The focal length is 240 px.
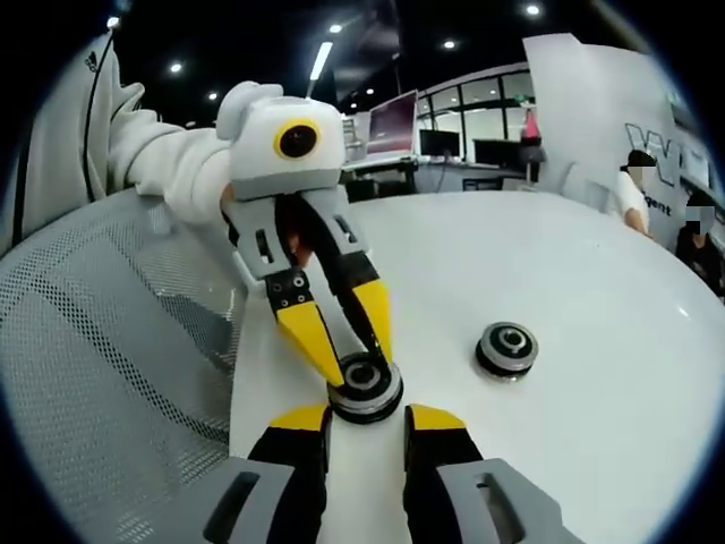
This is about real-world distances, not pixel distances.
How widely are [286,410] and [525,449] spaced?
143 millimetres

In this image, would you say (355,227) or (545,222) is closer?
(355,227)

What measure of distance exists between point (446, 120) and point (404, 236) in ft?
14.148

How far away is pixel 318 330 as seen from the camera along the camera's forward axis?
11.5cm

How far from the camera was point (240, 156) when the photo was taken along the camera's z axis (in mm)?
108

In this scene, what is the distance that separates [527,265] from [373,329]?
0.245m

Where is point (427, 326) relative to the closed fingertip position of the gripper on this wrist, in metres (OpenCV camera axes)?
(0.045, -0.031, 0.058)

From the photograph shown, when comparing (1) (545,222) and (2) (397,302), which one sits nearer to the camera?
(2) (397,302)

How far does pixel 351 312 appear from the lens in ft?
0.445

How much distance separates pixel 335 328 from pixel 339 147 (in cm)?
13.6

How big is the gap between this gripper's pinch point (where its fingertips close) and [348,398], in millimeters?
17

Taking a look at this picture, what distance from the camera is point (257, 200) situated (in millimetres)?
140

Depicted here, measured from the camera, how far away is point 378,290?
0.436 feet

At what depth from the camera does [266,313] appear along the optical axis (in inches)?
8.65

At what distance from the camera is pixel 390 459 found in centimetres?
9.9

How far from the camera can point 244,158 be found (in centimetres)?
10.9

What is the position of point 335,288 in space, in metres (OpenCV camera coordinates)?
(-0.017, 0.000, 0.141)

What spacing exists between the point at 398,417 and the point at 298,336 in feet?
0.236

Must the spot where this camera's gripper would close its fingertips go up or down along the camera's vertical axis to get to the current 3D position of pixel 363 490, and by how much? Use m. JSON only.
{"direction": "down", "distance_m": 0.035}

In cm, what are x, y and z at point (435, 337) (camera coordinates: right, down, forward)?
(5.3, 3.7, 17.3)

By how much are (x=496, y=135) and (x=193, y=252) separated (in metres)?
3.815

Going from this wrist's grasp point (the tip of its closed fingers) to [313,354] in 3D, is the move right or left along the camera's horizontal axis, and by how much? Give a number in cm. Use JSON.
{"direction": "left", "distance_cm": 2.9}

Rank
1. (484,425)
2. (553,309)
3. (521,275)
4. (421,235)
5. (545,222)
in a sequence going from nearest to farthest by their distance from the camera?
1. (484,425)
2. (553,309)
3. (521,275)
4. (421,235)
5. (545,222)

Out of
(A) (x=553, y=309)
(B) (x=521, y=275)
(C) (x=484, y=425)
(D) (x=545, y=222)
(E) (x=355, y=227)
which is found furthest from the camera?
(D) (x=545, y=222)

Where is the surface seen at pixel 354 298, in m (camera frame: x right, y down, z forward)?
(-0.006, 0.006, 0.129)

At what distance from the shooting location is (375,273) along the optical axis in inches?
5.42

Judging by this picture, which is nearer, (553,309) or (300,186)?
(300,186)
